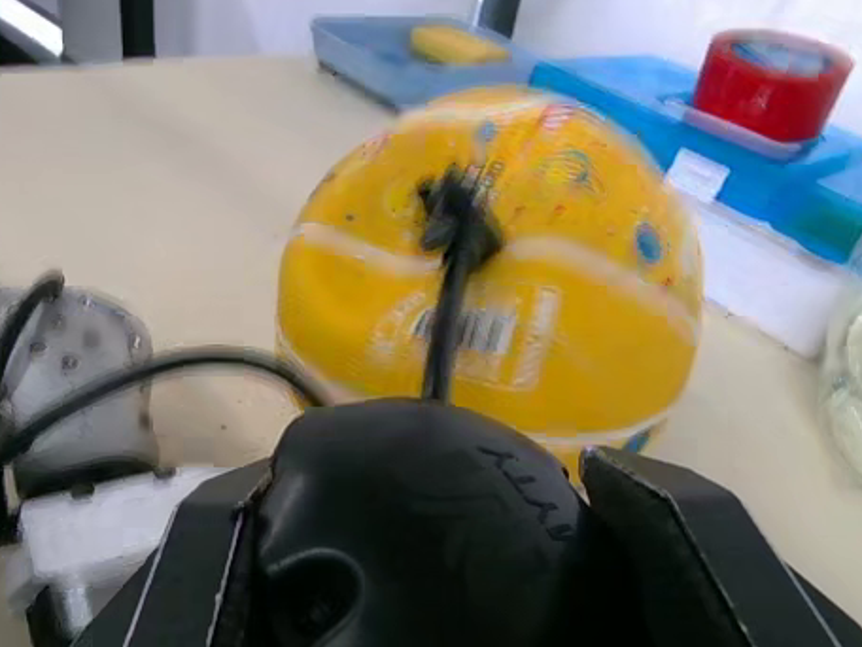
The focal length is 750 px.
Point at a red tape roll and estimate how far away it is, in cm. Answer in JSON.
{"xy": [770, 82], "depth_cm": 48.5}
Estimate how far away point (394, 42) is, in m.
0.800
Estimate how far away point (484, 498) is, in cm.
7.6
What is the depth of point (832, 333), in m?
0.409
